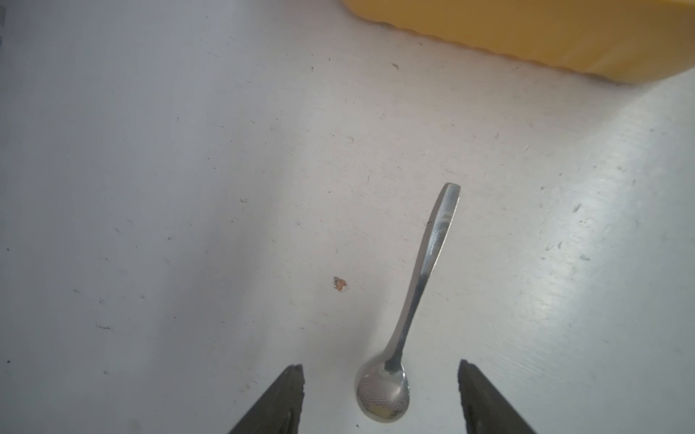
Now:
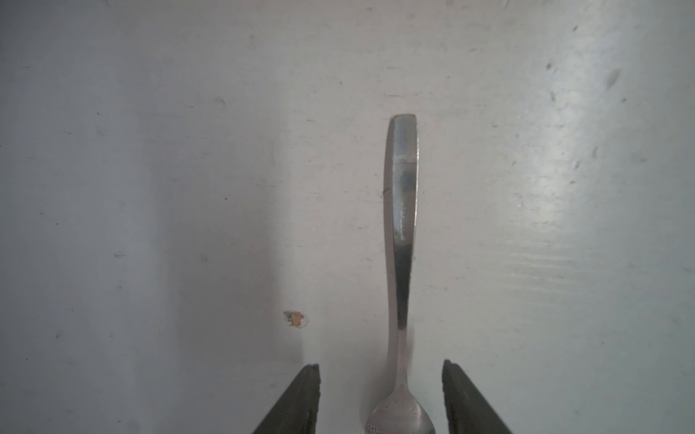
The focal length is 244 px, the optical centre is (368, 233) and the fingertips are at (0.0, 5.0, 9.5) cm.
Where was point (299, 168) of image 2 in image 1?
[382, 190]
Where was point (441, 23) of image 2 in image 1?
[488, 146]
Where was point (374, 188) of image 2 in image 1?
[423, 218]
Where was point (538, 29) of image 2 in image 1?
[540, 167]
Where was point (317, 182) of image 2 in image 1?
[389, 202]
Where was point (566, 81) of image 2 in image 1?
[550, 199]
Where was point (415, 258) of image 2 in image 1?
[434, 271]
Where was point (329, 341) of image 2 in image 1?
[356, 308]
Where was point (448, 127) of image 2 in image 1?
[477, 200]
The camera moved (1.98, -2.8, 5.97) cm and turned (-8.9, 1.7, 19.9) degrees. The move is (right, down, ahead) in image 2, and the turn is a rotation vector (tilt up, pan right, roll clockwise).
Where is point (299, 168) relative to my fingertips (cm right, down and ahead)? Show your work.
In image 1: (382, 190)
Lens distortion: small
Without the rotation = (382, 190) rotated by (8.9, -1.7, -19.9) degrees = (352, 149)
Parallax in x = 352 − 299 = 53 px
Pixels from centre = 352 − 368 = -16 px
Depth = (focal length × move right − pixels from centre × move ahead) ÷ parallax = (244 × 1.98 − (-16) × 5.97) ÷ 53 = (483.12 − (-95.52)) ÷ 53 = 578.64 ÷ 53 = 10.9 cm
Right of the camera ≈ -3.1 cm
Down from the camera ≈ -2.7 cm
From the fingertips = (right, down, depth) − fingertips = (-3.1, -2.7, 10.9) − (0.0, 5.0, 9.5) = (-3.1, -7.7, 1.4) cm
Between the fingers? no
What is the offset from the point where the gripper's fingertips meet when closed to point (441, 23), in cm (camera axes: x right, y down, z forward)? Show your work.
In image 1: (488, 146)
Lens distortion: small
Without the rotation = (488, 146) rotated by (8.9, -1.7, -19.9) degrees = (443, 64)
Parallax in y = 64 − 23 = 41 px
Pixels from centre = 64 − 233 = -169 px
Depth = (focal length × move down − pixels from centre × move ahead) ÷ parallax = (244 × (-2.8) − (-169) × 5.97) ÷ 41 = (-683.2 − (-1008.93)) ÷ 41 = 325.73 ÷ 41 = 7.9 cm
Right of the camera ≈ 2.4 cm
Down from the camera ≈ -6.4 cm
From the fingertips = (right, down, depth) − fingertips = (2.4, -6.4, 7.9) − (0.0, 5.0, 9.5) = (2.4, -11.4, -1.6) cm
Between the fingers? no
